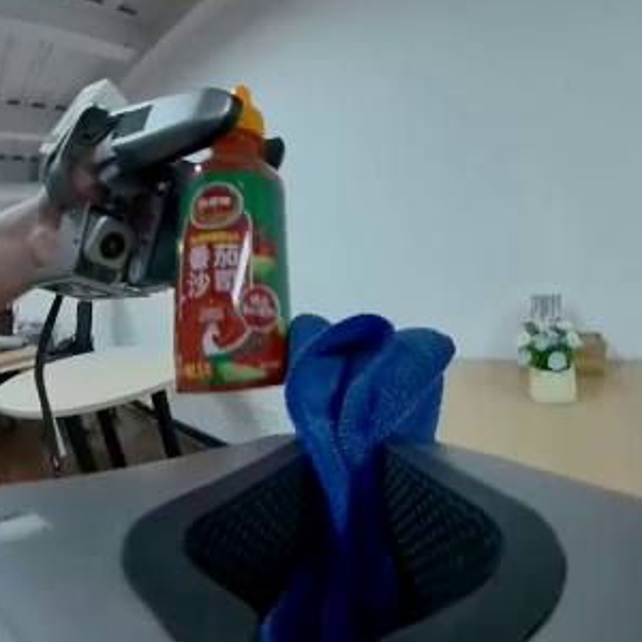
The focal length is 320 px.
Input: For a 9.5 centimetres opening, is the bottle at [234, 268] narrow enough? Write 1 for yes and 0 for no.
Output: 1
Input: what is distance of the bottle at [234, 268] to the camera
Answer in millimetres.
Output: I'd say 127 millimetres.
